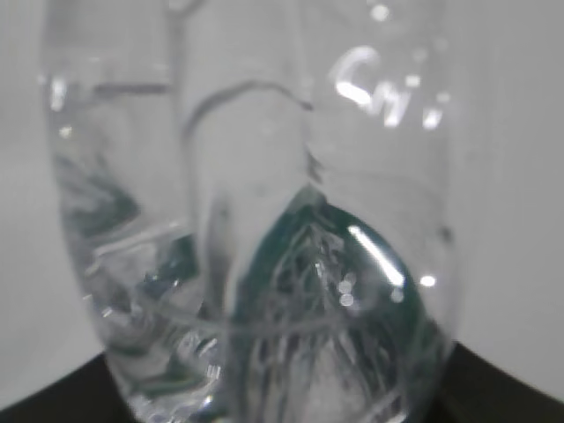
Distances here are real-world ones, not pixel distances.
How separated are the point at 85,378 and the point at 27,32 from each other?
0.763 feet

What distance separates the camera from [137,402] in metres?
0.064

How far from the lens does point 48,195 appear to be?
0.241 meters

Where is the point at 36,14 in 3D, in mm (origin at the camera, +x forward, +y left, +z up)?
(245, 139, 102)

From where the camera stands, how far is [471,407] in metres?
0.060

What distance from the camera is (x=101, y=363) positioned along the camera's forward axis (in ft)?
0.246

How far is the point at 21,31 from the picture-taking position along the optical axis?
0.234 meters

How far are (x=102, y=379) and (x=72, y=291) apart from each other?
21.1cm

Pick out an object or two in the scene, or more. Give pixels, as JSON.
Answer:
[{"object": "bottle", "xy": [264, 246]}]

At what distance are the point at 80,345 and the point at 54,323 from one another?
1.11 inches

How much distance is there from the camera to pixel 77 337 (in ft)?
0.846

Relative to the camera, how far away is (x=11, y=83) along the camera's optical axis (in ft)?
0.739

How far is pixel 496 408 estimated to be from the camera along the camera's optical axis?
2.36 inches

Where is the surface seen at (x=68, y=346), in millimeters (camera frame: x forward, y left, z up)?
(249, 123, -86)

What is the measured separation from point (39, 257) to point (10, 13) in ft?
0.421
